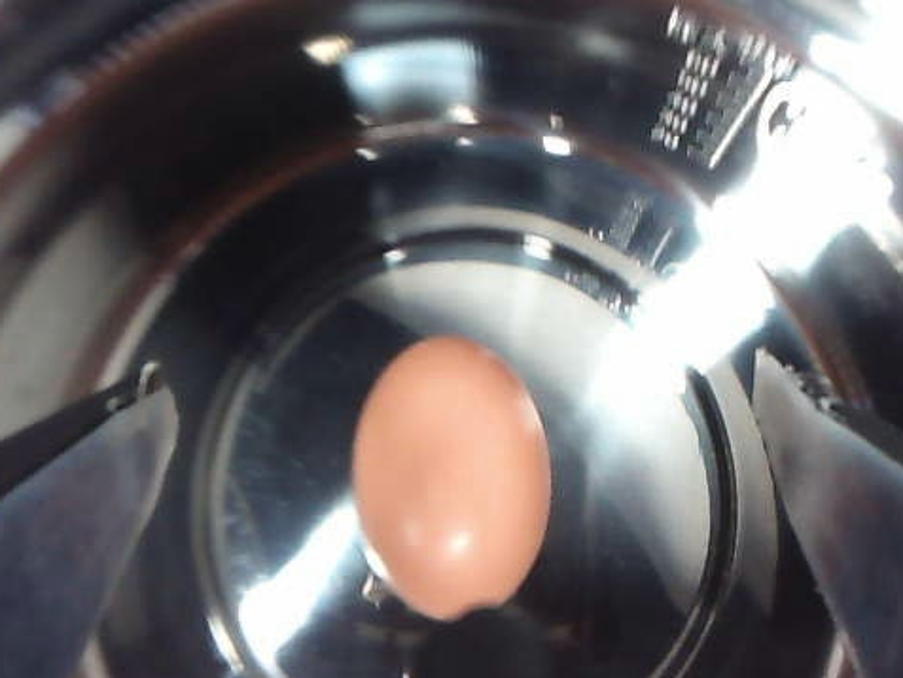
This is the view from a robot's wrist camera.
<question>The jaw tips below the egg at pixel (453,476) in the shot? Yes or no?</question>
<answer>no</answer>
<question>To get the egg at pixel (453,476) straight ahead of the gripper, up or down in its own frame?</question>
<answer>down</answer>
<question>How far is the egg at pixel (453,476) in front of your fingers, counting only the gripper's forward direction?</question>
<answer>2.4 centimetres</answer>
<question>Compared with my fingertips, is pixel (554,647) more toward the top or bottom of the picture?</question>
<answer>bottom</answer>
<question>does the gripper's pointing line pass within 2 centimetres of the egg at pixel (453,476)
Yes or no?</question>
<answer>no</answer>
